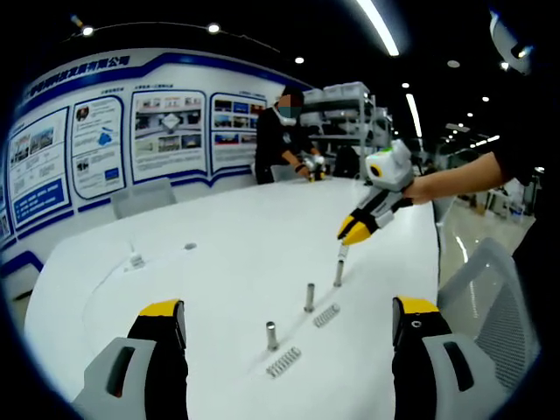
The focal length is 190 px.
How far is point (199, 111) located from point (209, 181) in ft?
3.019

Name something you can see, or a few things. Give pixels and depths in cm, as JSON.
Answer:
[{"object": "person", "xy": [285, 130], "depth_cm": 149.9}]

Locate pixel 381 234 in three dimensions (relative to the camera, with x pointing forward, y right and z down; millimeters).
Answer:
(552, 315, 68)

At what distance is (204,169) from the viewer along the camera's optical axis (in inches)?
83.39

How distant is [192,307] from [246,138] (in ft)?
8.370

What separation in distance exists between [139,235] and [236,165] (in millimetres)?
2074

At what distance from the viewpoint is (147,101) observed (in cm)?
131.1

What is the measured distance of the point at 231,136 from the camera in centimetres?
227.9

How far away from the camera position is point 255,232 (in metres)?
0.588

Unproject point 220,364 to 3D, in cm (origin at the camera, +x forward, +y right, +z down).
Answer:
(17.7, -8.7, 20.3)

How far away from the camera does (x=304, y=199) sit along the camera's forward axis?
99.0cm

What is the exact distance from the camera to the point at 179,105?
1.627m

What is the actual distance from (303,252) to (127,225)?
0.786 m

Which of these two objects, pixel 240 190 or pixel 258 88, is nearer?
pixel 240 190

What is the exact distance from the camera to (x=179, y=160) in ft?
6.054

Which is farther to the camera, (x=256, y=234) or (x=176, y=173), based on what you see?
(x=176, y=173)

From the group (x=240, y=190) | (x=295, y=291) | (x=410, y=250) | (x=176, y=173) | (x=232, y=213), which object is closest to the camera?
(x=295, y=291)

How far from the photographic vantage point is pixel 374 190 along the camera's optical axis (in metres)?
0.327
